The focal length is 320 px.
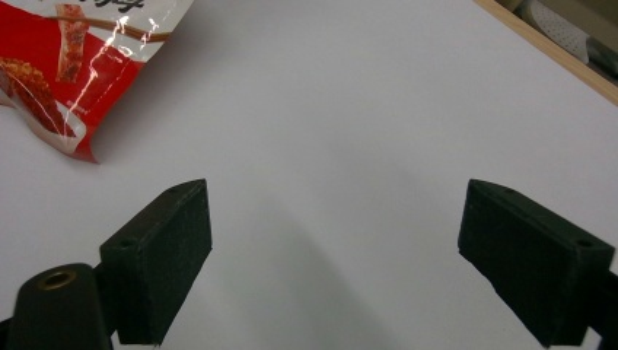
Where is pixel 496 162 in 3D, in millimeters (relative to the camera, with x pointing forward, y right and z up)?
(220, 131, 8)

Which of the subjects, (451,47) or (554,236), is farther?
(451,47)

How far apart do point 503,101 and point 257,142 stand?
0.684 feet

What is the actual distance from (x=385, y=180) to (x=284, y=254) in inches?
3.06

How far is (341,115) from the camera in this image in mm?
212

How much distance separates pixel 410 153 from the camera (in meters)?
0.207

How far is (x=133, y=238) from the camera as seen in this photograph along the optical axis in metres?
0.065

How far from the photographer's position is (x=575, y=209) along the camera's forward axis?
213 mm

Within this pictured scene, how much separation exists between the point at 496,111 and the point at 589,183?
0.269 ft

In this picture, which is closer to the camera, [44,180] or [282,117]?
[44,180]

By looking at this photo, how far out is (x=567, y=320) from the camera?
6.6cm

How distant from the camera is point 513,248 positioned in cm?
7.7

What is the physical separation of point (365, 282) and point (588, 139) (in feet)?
0.785

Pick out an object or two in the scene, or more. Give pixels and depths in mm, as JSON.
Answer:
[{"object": "pouch", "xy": [66, 80], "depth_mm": 157}]

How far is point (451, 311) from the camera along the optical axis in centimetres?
15.8

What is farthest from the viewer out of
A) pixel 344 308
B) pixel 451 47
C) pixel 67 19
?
pixel 451 47

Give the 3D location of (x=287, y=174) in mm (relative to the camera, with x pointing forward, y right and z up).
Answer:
(179, -12, 0)

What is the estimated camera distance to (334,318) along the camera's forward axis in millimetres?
144
